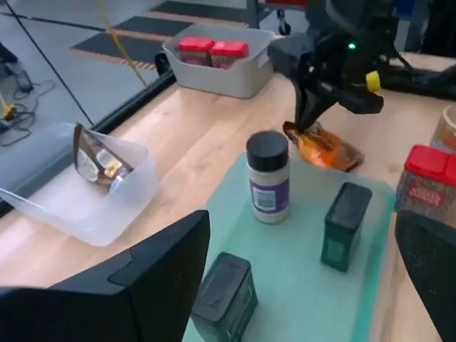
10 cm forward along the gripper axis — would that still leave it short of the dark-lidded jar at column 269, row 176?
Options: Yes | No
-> Yes
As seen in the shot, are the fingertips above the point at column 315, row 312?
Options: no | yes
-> yes
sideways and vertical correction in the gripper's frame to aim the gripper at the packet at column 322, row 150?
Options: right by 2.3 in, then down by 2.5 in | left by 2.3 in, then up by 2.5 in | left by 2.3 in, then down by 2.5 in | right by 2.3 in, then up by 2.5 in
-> right by 2.3 in, then down by 2.5 in
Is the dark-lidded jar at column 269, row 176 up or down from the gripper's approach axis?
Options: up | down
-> down
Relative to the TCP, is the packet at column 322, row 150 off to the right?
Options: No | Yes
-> Yes
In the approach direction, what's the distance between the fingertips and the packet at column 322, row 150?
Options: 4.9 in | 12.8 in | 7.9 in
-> 12.8 in
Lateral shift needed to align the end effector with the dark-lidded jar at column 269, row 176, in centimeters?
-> left by 1.4 cm
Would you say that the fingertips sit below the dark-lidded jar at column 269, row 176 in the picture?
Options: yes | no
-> yes
